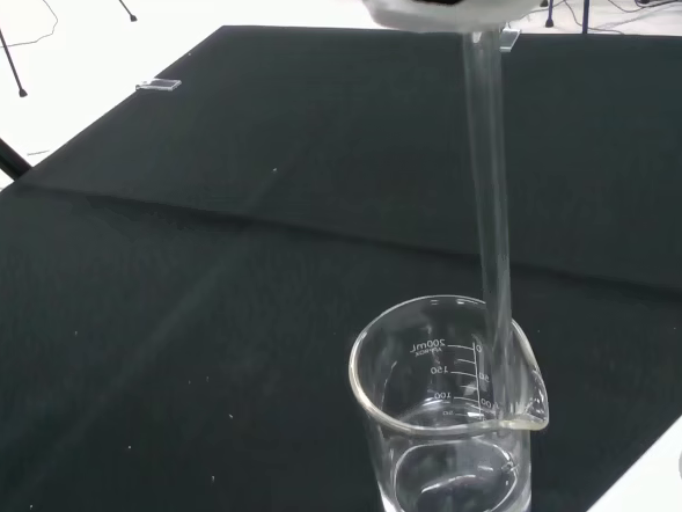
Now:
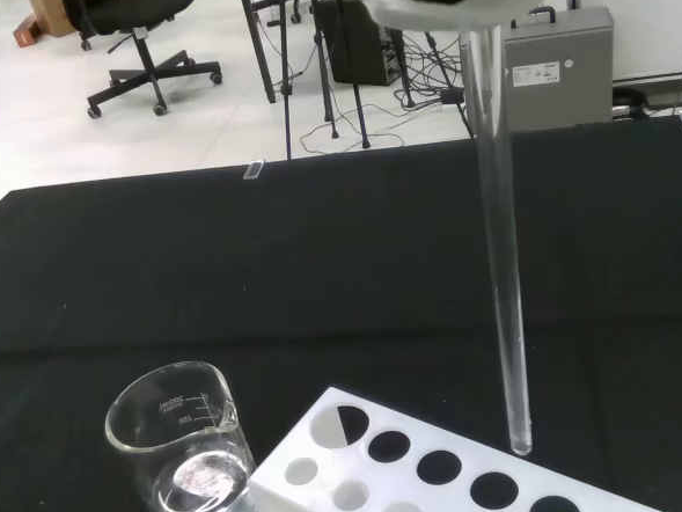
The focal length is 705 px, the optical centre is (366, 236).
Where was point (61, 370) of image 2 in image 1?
[266, 247]
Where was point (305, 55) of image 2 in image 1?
out of view
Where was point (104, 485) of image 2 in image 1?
[309, 414]
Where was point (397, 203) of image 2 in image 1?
out of view
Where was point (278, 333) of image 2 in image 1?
[541, 261]
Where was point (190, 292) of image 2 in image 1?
[423, 182]
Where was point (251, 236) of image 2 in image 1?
[503, 125]
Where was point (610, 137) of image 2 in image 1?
out of view
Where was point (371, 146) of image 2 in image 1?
hidden
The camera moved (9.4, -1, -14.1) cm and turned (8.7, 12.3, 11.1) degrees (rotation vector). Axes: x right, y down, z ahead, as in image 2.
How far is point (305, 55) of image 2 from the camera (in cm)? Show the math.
In image 1: out of view, so can't triangulate
Depth by eye ~ 358.5 cm
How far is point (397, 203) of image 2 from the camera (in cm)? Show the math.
In image 1: out of view, so can't triangulate
Depth by eye ~ 74.1 cm
